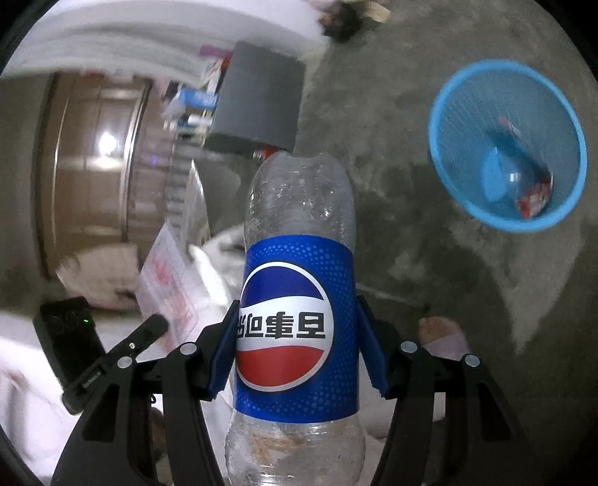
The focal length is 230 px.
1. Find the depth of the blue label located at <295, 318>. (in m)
0.084 m
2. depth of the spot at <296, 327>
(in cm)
8.2 cm
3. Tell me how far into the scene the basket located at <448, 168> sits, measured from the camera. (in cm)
24.2 cm
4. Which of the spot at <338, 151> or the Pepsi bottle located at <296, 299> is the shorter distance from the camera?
the Pepsi bottle located at <296, 299>
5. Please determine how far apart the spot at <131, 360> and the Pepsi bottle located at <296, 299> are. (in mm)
70 mm
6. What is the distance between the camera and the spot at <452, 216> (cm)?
41.4 cm
